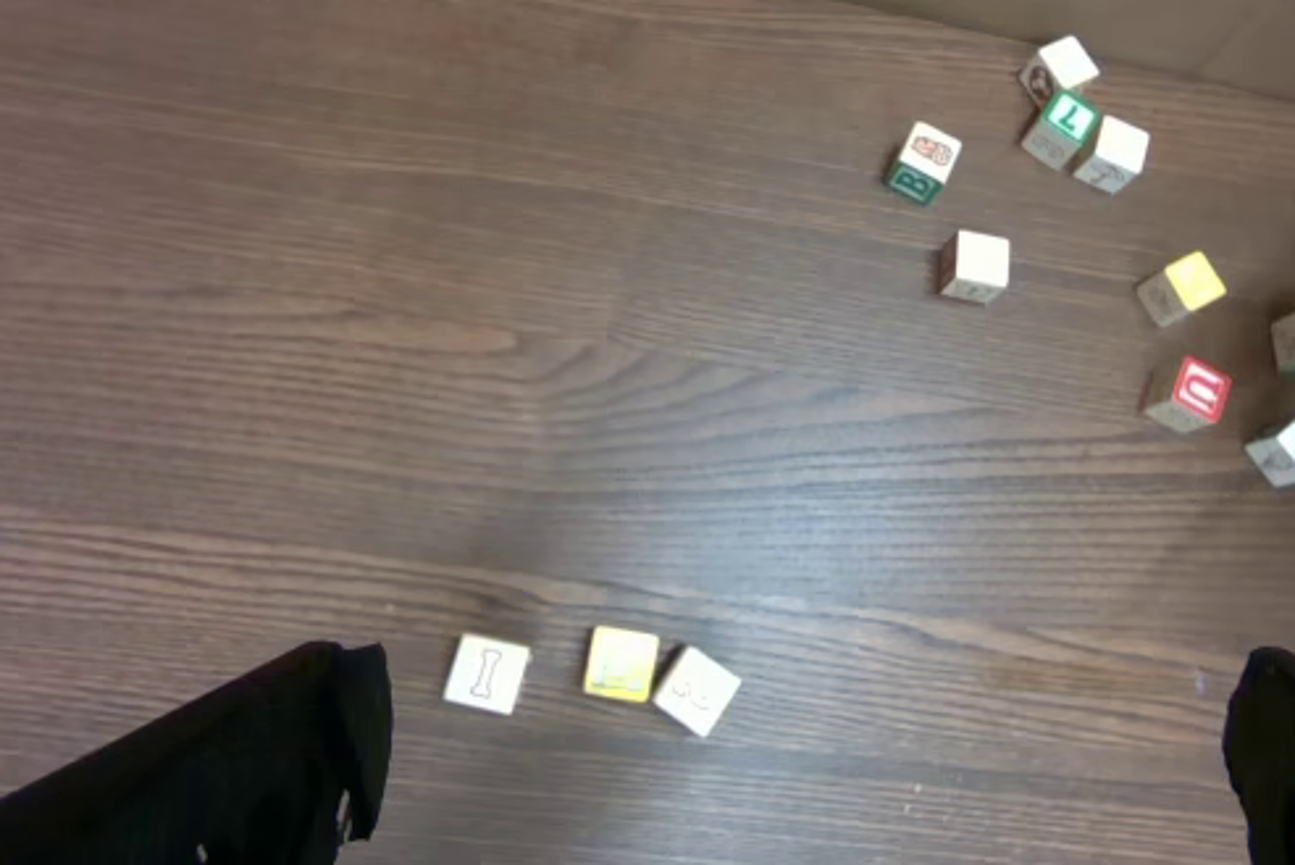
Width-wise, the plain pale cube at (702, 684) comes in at 3 cm.
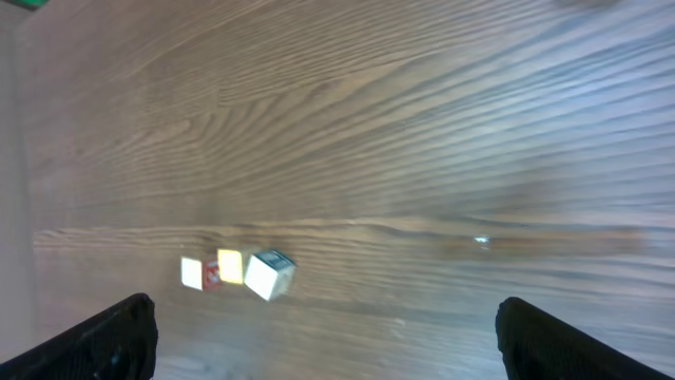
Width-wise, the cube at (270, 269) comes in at 4 cm.
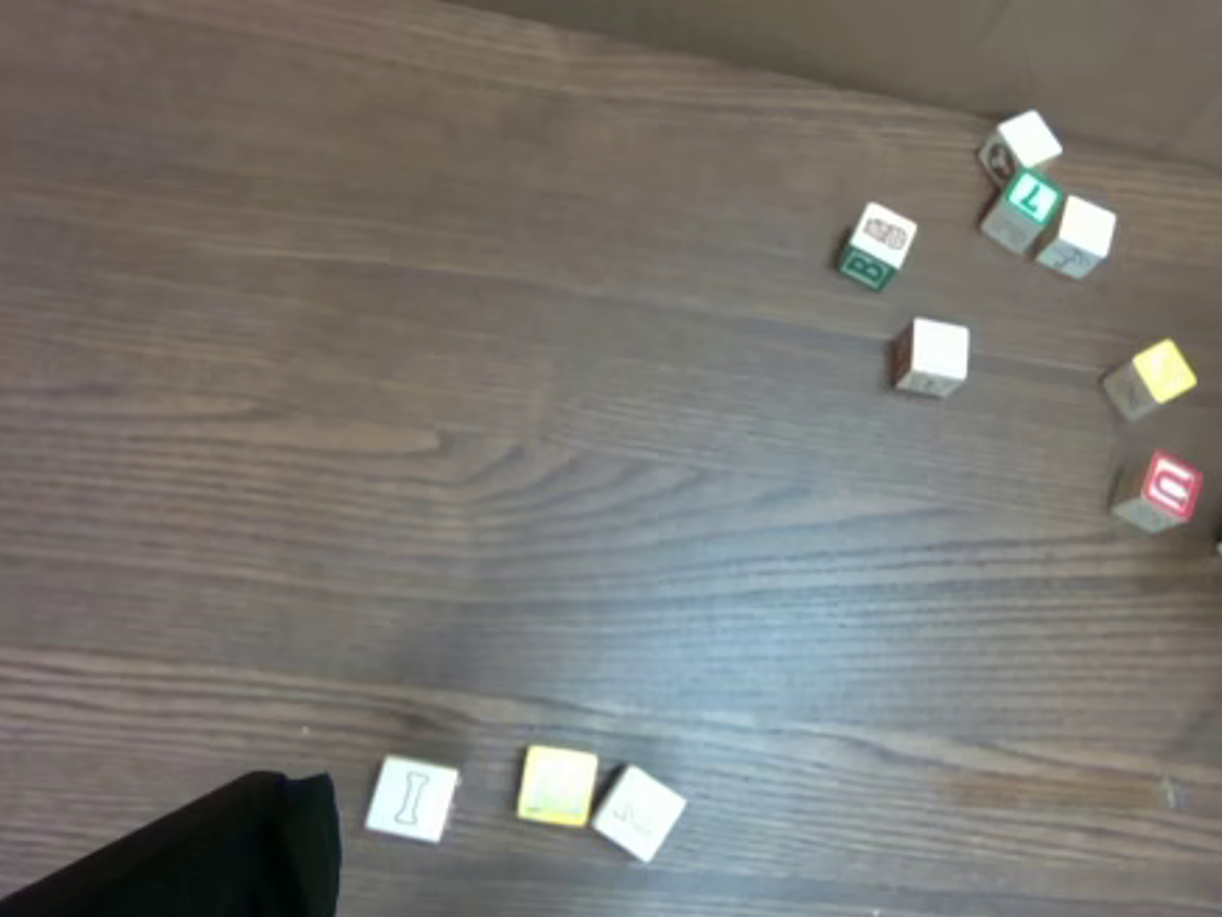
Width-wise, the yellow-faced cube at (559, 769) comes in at 3 cm.
